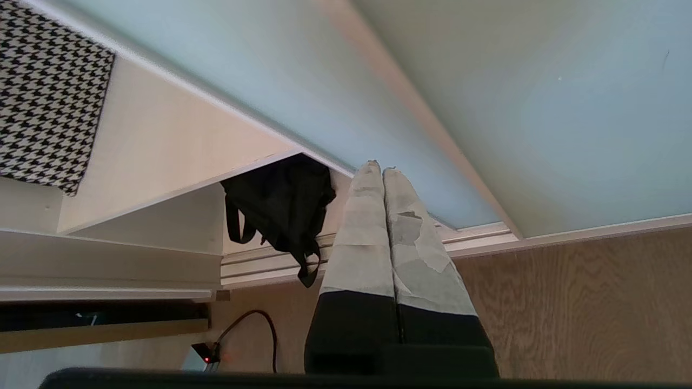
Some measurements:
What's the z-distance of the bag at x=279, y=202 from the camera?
37.5 inches.
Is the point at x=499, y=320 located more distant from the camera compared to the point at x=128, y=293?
No.
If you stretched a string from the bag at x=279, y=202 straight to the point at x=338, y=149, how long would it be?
25.1 inches.
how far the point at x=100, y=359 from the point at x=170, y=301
26.6 inches.
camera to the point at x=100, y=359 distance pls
58.7 inches.
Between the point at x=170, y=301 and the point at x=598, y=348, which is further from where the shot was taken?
The point at x=170, y=301.
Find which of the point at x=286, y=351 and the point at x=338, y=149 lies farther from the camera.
The point at x=286, y=351.
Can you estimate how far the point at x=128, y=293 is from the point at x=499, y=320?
36.9 inches.
